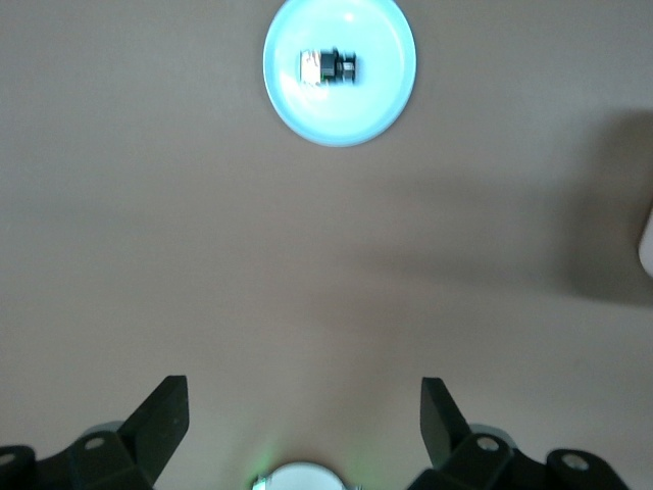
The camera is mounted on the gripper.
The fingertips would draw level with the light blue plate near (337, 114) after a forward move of 35.7 cm.
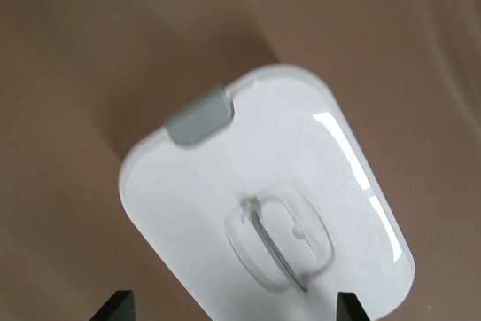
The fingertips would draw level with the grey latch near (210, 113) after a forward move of 16.1 cm.
